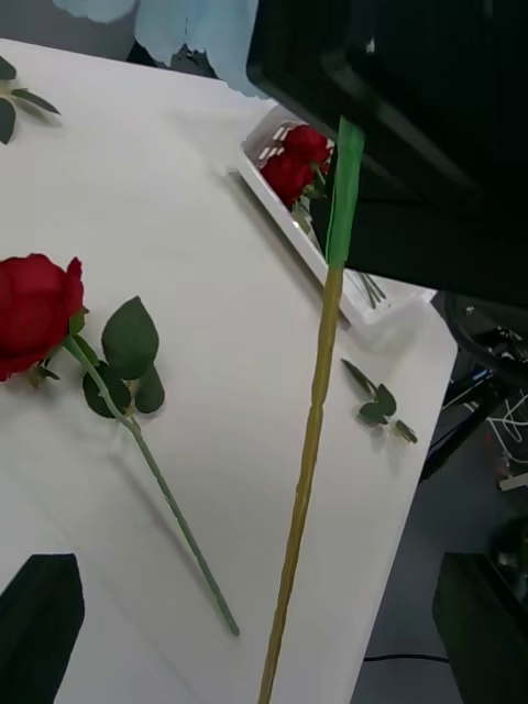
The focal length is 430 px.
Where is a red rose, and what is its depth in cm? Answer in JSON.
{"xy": [39, 315], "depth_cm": 27.6}
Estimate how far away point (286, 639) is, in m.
0.343
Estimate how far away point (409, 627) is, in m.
1.546
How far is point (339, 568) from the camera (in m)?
0.417
